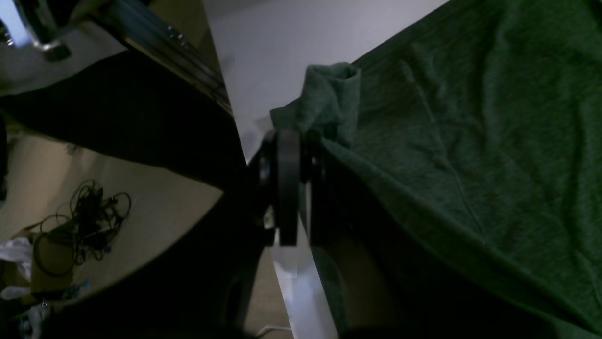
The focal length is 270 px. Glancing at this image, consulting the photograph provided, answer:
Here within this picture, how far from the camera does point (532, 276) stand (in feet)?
0.59

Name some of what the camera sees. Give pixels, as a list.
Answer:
- t-shirt (331, 94)

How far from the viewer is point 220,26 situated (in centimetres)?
44.1

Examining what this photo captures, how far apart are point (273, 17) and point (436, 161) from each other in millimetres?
303

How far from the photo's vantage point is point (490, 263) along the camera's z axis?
19.8 centimetres

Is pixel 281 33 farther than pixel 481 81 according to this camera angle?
Yes

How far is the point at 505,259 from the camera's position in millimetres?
191

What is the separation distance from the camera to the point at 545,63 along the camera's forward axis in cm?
21.6

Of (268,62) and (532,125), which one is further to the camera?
(268,62)

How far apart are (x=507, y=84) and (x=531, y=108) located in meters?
0.03

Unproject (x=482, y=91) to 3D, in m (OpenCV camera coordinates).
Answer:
(0.156, -0.067, 0.232)

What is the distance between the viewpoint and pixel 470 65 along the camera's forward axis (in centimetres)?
24.2

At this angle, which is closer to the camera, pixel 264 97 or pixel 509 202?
pixel 509 202

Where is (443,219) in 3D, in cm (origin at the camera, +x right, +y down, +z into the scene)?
(11.3, 4.0, 21.3)

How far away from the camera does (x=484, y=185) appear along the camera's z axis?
213mm

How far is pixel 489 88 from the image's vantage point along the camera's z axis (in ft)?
0.76

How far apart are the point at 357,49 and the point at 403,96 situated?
0.09m

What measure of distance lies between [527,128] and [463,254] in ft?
0.36
